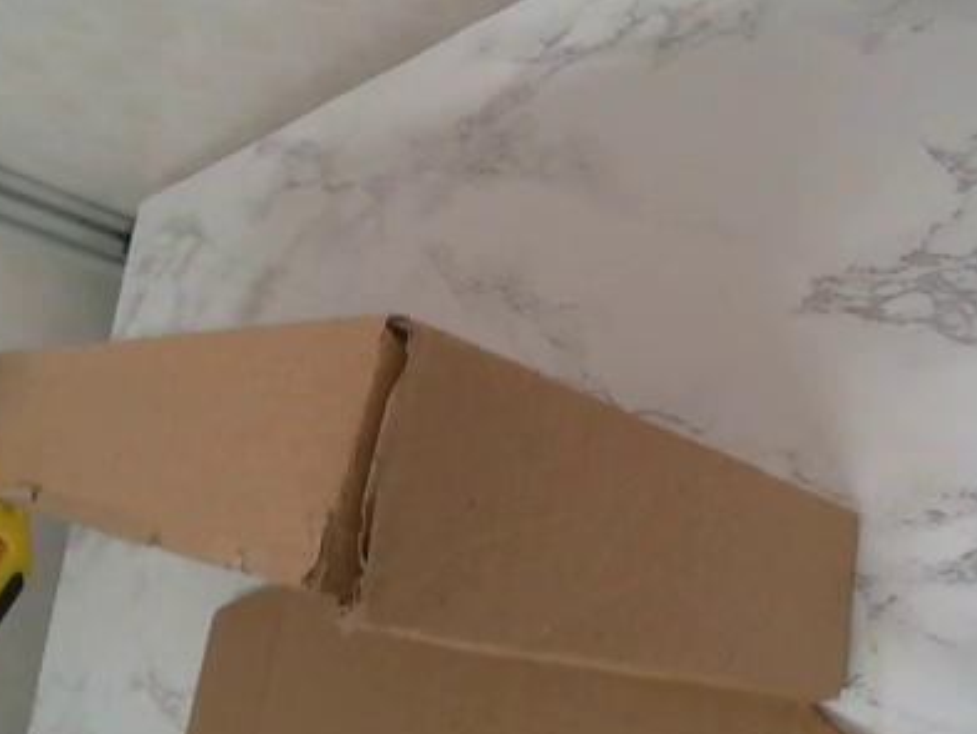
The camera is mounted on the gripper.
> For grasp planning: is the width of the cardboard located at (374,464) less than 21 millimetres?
No
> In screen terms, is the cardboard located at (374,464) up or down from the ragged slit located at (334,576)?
Up
